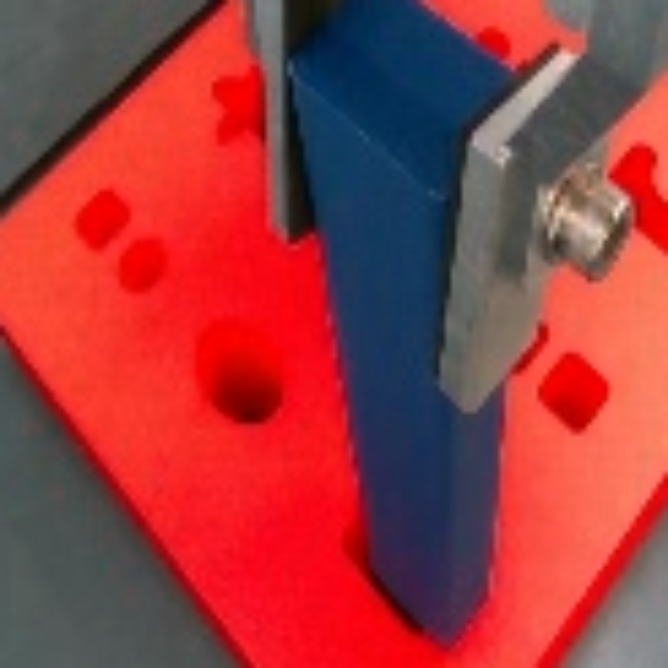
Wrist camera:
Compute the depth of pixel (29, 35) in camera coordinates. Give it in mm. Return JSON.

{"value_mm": 393}

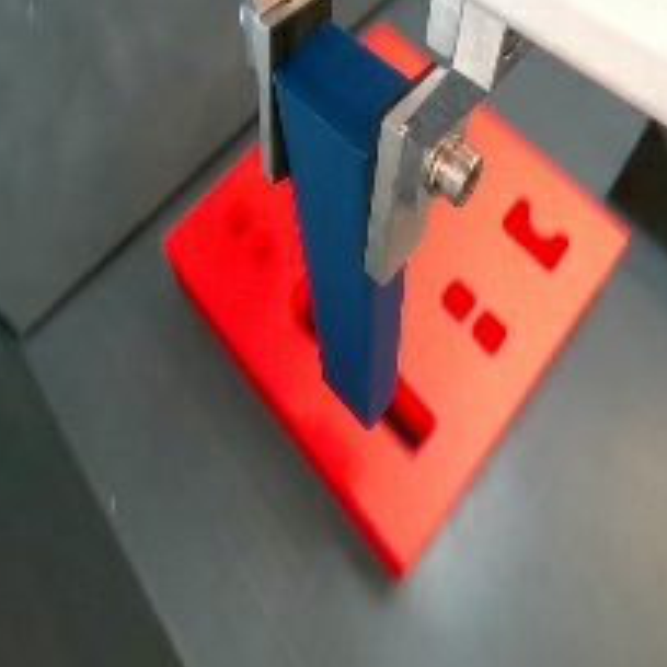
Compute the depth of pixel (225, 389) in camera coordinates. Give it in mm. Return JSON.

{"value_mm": 372}

